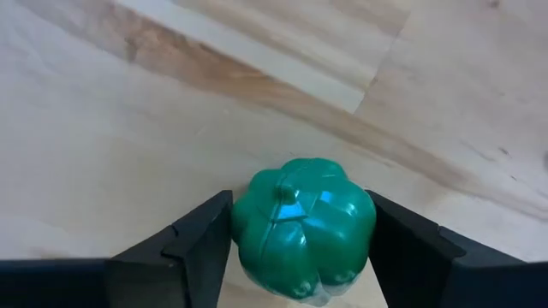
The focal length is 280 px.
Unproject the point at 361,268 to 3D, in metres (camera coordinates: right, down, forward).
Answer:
(0.026, 0.034, 0.083)

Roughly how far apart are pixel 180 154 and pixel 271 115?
0.04 m

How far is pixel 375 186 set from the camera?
0.12 meters

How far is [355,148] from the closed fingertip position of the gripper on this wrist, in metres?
0.03

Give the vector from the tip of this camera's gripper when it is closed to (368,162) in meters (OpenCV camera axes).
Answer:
(0.028, -0.017, 0.005)

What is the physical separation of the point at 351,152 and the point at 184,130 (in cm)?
6.5

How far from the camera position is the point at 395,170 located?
11.7 centimetres

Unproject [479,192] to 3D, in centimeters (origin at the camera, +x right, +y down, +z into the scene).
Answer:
(9.4, 1.6, 12.7)

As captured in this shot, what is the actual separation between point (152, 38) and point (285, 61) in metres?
0.04

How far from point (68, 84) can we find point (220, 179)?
0.06 meters

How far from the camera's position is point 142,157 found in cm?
10.3

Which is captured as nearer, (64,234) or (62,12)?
(62,12)

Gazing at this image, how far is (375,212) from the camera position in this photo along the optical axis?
0.285 ft

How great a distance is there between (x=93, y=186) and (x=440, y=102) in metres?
0.14

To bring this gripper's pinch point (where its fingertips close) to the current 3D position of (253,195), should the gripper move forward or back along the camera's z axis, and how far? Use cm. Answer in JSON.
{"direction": "back", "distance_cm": 2.1}

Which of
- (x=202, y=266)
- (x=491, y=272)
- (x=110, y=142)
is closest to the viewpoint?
(x=491, y=272)

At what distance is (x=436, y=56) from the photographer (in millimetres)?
101

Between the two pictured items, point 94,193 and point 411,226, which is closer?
point 411,226

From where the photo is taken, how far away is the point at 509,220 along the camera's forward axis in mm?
135

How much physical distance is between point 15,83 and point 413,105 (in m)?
0.14

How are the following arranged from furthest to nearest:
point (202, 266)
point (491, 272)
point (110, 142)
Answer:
point (110, 142) → point (202, 266) → point (491, 272)

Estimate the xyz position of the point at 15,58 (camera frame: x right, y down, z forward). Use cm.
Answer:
(-8.2, -3.1, 8.6)

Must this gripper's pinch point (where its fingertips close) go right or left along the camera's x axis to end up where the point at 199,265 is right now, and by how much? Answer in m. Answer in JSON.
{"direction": "left", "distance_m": 0.029}

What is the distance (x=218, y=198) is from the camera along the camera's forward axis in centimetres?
9.5

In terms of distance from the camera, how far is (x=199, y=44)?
0.09 metres

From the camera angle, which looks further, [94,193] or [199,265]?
[94,193]

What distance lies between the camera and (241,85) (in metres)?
0.10
